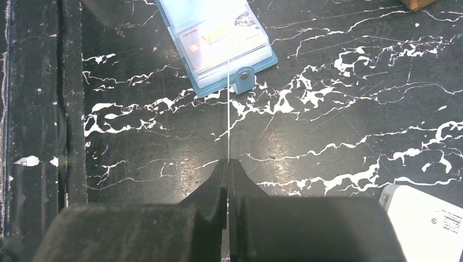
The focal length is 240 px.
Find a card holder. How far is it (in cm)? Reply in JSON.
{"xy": [242, 77], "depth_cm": 24.2}
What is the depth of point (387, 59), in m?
0.272
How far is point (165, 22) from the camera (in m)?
0.292
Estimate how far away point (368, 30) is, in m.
0.280
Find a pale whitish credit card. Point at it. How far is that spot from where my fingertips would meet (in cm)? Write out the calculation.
Where the fingertips would meet: pixel (228, 163), depth ≈ 14.9 cm
Pale whitish credit card: pixel (203, 40), depth ≈ 27.0 cm
Ahead = object depth - fingertip depth = 27.0 - 14.9 = 12.1 cm
Right of the fingertips ≈ -3.1 cm
Down from the fingertips ≈ -12.5 cm
Total distance = sqrt(ahead^2 + right^2 + down^2) = sqrt(12.1^2 + (-3.1)^2 + (-12.5)^2) = 17.7 cm
